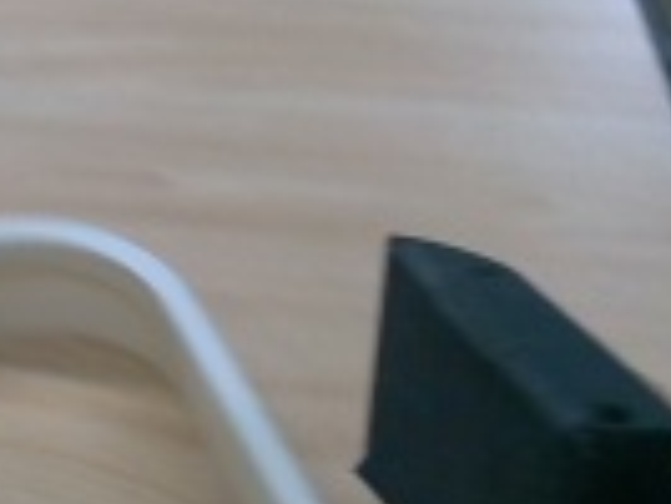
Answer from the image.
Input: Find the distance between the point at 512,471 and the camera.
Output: 8.4 cm
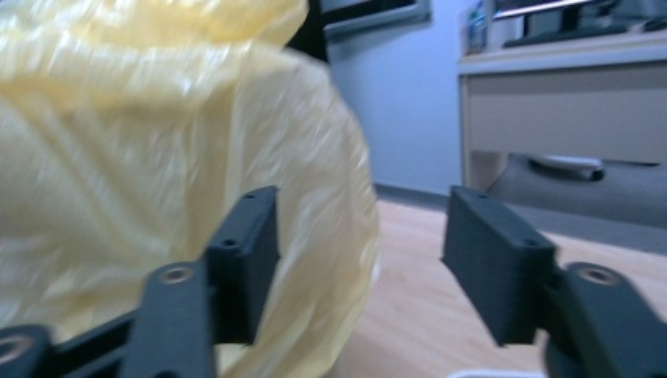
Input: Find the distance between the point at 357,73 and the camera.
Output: 180.0 cm
